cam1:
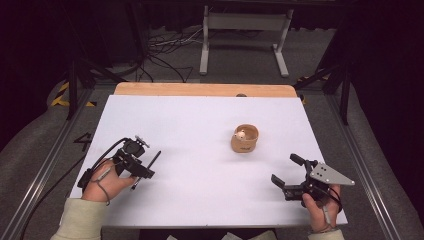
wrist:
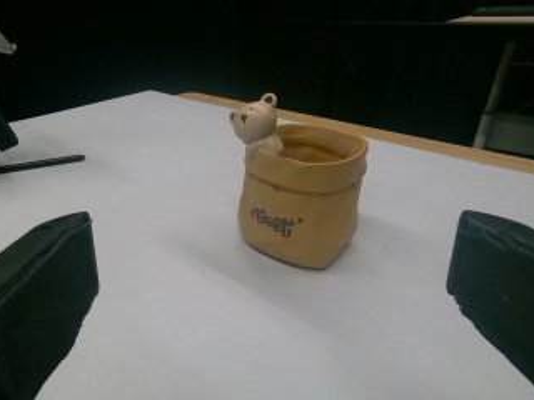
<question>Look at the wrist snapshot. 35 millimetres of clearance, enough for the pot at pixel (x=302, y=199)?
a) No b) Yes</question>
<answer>a)</answer>
